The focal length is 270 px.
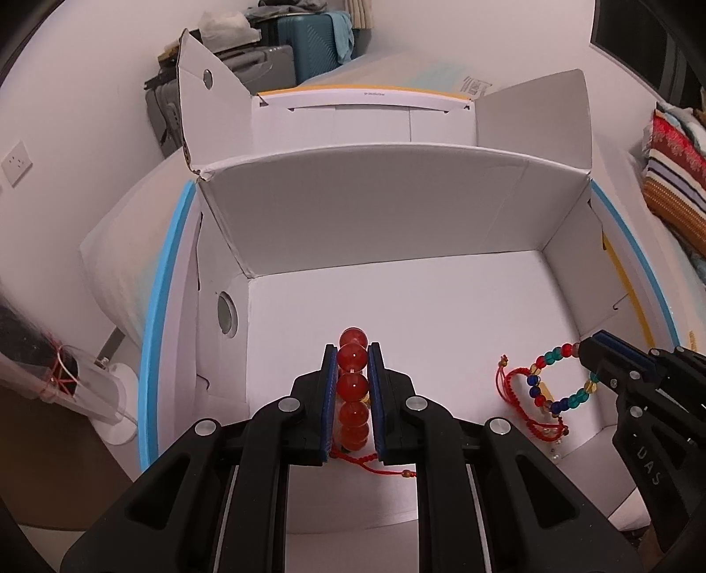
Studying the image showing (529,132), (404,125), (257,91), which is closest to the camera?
(529,132)

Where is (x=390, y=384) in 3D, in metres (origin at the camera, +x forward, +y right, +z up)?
(0.086, 0.013, -0.032)

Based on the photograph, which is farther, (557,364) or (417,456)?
(557,364)

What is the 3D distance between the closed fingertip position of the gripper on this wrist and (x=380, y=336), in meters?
0.09

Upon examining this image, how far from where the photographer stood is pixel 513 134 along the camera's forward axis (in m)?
0.27

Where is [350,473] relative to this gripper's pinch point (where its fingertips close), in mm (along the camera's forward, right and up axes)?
(30, 0, -95)

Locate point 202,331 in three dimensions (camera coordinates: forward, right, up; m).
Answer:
(0.137, -0.085, -0.024)

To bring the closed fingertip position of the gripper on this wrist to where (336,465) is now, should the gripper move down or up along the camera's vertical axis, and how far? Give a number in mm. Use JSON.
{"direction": "down", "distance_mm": 90}

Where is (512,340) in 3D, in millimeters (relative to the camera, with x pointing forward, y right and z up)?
(211, 146, -45)

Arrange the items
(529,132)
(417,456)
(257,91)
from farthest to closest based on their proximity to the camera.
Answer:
(257,91) → (529,132) → (417,456)

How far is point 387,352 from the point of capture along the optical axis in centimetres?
20.8

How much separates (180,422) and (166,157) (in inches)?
34.73

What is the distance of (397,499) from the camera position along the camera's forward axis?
0.490 ft

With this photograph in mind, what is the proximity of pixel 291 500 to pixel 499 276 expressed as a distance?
273 millimetres

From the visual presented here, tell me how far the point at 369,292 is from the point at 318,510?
183 mm

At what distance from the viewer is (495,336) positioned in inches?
8.40

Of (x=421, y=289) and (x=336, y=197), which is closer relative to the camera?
(x=336, y=197)

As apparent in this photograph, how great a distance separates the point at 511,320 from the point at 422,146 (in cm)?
17.3

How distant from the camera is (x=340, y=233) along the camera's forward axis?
0.690 feet

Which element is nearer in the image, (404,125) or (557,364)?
(557,364)

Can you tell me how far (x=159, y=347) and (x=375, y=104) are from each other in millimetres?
390

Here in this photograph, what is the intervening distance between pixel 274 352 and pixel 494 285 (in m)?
0.21

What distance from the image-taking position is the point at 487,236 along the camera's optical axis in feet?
0.77

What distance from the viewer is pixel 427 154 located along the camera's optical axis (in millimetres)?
156

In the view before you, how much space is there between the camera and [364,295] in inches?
9.20

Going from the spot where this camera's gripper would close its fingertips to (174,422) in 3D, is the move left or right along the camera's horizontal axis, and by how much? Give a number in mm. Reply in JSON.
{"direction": "left", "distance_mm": 75}

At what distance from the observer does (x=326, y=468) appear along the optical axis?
16.3 centimetres
